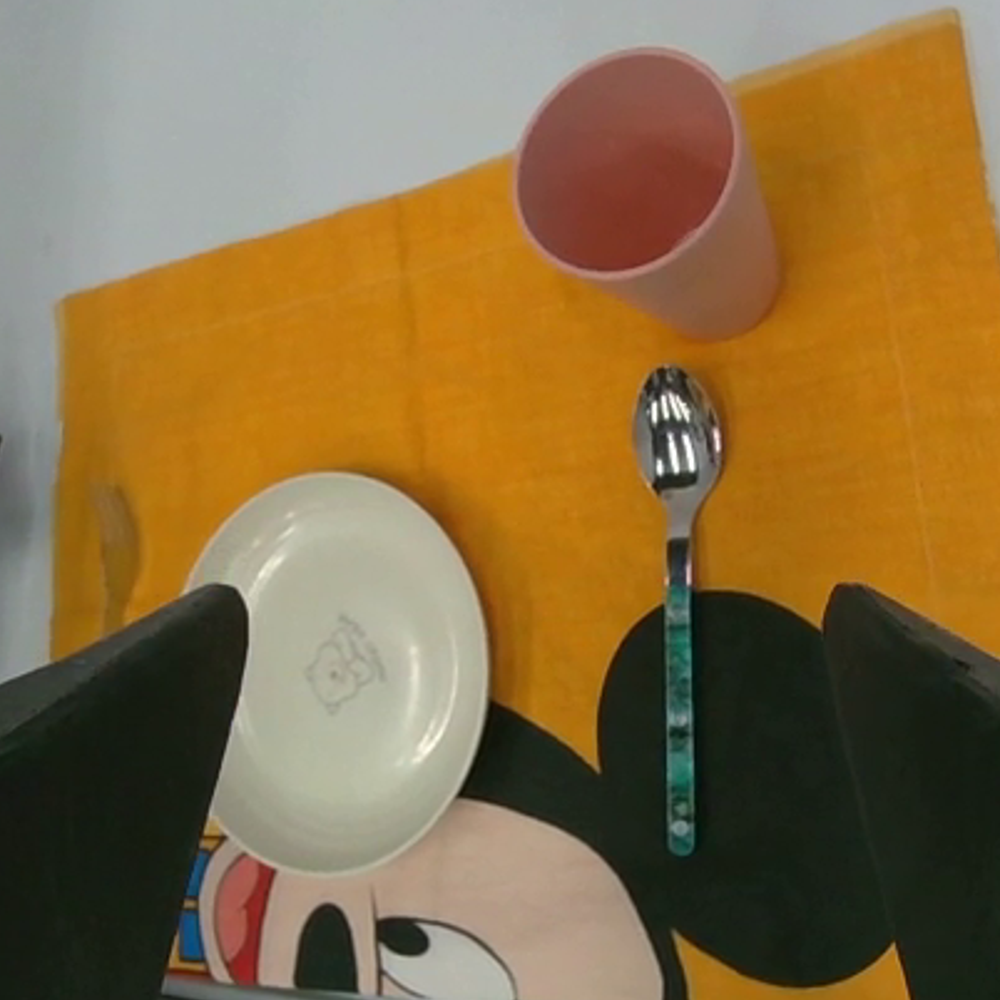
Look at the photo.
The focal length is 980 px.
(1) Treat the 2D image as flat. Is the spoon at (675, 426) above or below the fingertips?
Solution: above
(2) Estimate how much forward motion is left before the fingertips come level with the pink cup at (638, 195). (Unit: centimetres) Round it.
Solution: 28cm
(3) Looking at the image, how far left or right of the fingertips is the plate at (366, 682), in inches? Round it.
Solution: left by 4in
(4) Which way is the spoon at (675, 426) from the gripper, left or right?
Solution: right
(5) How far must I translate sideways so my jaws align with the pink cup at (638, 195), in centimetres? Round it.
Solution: right by 4cm
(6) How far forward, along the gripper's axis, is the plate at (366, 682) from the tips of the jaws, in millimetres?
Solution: 156mm
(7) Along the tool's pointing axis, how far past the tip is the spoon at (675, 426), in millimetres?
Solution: 209mm
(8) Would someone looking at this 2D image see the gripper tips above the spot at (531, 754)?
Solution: yes
